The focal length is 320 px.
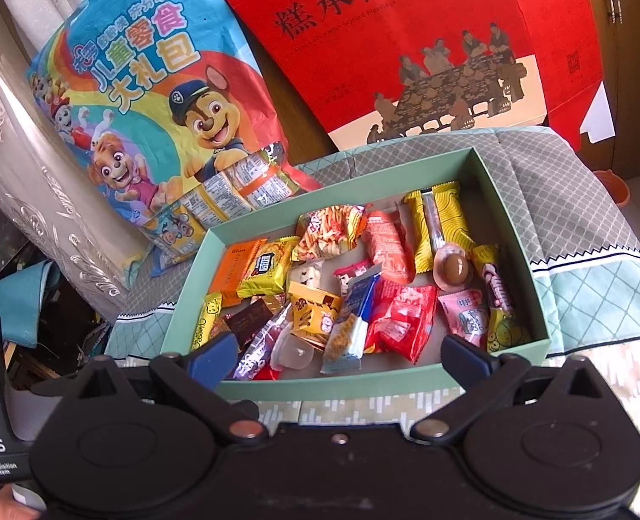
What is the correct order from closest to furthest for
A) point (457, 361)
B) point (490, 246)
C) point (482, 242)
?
1. point (457, 361)
2. point (490, 246)
3. point (482, 242)

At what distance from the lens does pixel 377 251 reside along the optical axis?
32.5 cm

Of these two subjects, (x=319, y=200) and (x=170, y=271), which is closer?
(x=319, y=200)

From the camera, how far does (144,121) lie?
0.41m

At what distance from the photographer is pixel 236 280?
0.40 metres

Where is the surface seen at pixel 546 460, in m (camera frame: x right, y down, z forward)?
(0.040, 0.036, 0.037)

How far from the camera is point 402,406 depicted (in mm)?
235

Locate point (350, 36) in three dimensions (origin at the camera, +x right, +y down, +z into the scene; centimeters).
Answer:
(3.6, -29.6, 34.4)

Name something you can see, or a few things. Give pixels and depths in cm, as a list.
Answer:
- cartoon gift bag [155,97]: 38.5 cm
- red packet [400,319]: 25.1 cm
- yellow wafer pack [453,216]: 30.4 cm
- brown chocolate egg [452,268]: 27.1 cm
- red paper bag [433,55]: 35.1 cm

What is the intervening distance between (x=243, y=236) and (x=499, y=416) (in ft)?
1.44

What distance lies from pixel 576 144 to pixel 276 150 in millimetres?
552

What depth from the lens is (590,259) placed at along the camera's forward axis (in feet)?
0.71

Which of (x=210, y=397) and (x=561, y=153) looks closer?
(x=210, y=397)

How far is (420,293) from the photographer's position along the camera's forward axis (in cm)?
26.0

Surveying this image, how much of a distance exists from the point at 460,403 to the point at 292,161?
0.52 meters

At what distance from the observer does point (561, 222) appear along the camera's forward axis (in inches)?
10.07

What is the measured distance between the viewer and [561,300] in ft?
0.71

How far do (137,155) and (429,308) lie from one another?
0.48 m
